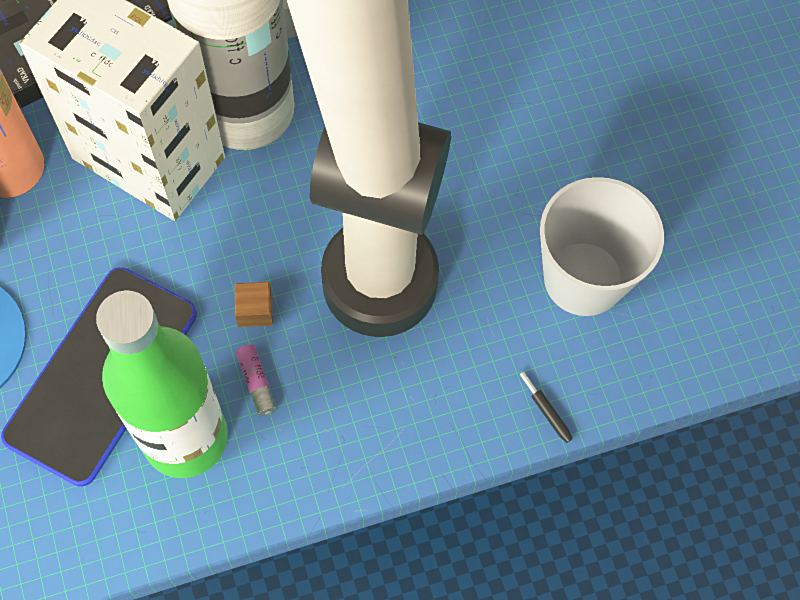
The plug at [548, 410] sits 89 centimeters from the camera.
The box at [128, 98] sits 81 centimeters from the camera.
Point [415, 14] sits 102 centimeters from the camera.
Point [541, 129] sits 99 centimeters from the camera.
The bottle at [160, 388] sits 73 centimeters from the camera.
